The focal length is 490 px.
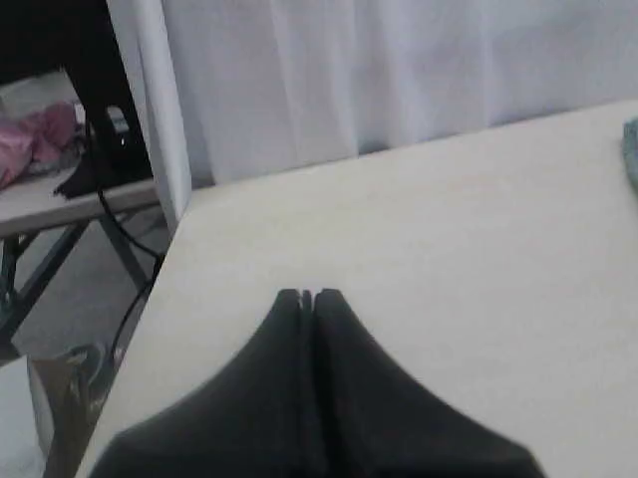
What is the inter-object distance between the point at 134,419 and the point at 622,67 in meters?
0.71

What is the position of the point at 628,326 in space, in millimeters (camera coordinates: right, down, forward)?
(222, 78, 354)

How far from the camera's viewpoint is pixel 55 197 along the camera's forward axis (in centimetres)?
80.5

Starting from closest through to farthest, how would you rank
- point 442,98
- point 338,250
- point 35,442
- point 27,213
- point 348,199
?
point 35,442 < point 338,250 < point 348,199 < point 442,98 < point 27,213

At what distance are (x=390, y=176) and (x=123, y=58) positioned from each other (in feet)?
1.20

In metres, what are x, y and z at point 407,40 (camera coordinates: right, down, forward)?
(0.115, -0.226, 0.631)

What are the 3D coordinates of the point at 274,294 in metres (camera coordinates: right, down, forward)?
(-0.041, 0.074, 0.468)

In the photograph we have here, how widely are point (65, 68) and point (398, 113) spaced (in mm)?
496

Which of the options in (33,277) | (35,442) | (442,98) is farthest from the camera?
(33,277)

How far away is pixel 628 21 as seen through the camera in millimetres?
637

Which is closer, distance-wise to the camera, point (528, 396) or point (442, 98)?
point (528, 396)

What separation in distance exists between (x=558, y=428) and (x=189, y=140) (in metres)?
0.55

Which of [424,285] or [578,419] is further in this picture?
[424,285]

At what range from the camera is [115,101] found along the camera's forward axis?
76.6 cm

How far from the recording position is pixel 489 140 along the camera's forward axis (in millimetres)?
649

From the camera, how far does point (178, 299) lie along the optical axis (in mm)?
493

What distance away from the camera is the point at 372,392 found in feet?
0.24

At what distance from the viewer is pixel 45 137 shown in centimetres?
93.2

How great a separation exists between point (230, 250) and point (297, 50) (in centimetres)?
26.3

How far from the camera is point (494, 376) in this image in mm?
340

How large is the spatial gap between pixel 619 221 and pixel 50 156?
0.91 m

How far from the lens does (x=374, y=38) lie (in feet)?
2.04

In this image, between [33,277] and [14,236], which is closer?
[14,236]
